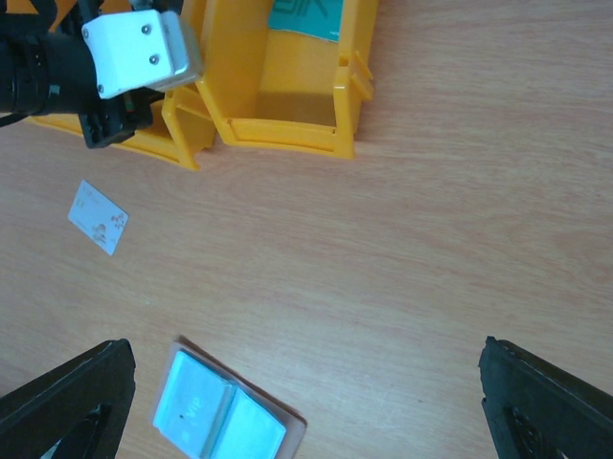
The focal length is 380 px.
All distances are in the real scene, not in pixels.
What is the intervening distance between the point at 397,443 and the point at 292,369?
106mm

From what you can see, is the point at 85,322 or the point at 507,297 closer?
the point at 507,297

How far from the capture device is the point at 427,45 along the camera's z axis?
0.968ft

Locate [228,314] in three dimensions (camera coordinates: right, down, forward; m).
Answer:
(-0.074, 0.086, 0.369)

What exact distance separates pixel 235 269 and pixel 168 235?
0.088m

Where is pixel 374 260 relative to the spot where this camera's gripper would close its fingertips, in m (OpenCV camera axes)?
(0.059, -0.006, 0.219)

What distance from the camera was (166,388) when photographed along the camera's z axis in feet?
1.272

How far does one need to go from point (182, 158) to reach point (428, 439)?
311 millimetres

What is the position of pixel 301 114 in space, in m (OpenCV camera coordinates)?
(-0.002, -0.100, 0.334)

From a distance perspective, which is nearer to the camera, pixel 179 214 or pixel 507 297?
pixel 507 297

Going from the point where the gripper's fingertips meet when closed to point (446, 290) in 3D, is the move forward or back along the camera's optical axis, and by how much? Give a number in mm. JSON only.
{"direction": "forward", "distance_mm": 198}

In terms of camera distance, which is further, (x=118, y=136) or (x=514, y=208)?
(x=118, y=136)

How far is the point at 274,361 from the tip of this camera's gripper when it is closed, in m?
0.273

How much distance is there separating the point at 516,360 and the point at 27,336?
0.586 metres

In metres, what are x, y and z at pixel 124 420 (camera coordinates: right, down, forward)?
(-0.044, 0.047, 0.091)

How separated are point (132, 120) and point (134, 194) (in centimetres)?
14.4

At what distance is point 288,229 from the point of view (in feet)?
1.126

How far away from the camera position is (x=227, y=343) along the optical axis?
370 millimetres

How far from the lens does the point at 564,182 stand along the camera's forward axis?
26.2 cm

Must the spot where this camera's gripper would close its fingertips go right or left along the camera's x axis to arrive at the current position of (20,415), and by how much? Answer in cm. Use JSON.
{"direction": "left", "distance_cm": 4.6}

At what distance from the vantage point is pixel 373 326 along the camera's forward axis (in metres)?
0.315

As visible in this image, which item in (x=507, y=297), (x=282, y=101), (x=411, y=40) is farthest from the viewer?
(x=282, y=101)

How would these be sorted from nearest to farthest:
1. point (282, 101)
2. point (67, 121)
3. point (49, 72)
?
point (49, 72), point (282, 101), point (67, 121)

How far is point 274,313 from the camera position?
1.149 ft

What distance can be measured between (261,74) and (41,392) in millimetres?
327

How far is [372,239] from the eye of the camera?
0.314 metres

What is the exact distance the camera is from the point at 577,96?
0.849 feet
